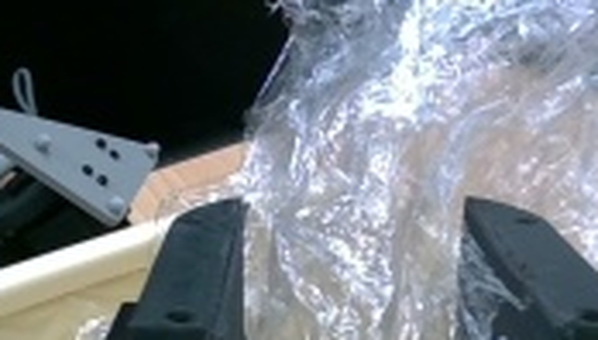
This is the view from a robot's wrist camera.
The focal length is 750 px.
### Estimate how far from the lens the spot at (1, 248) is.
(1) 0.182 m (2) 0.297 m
(2) 0.297 m

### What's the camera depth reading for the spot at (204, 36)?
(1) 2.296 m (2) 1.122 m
(2) 1.122 m

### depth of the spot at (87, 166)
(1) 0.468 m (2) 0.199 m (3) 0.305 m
(3) 0.305 m

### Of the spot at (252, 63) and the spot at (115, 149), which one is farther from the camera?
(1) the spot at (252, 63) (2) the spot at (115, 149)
(1) the spot at (252, 63)

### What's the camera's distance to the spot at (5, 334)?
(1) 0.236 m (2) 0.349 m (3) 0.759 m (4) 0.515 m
(1) 0.236 m

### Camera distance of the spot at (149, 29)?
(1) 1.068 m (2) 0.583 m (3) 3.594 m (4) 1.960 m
(1) 1.068 m

